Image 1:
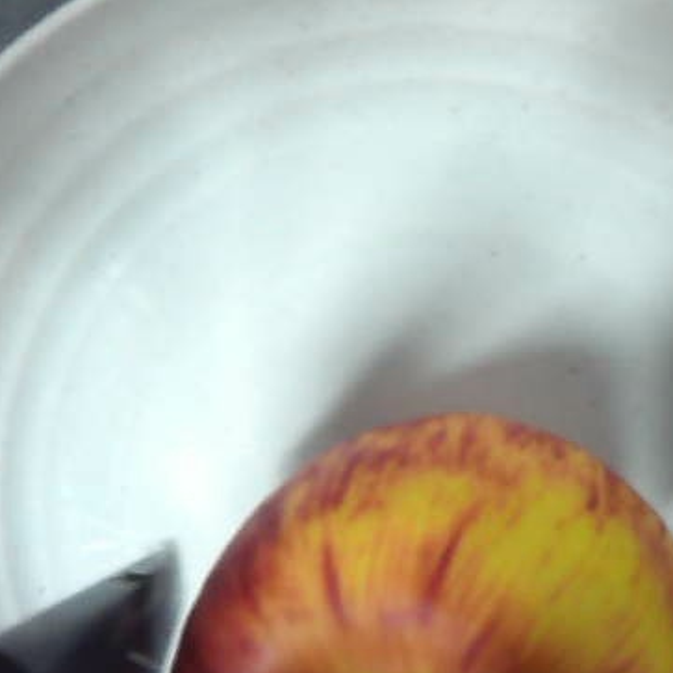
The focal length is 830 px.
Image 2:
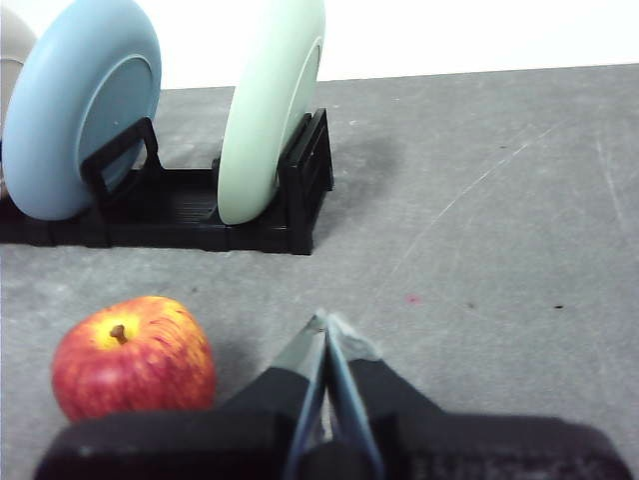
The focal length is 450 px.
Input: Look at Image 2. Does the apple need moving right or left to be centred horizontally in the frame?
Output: right
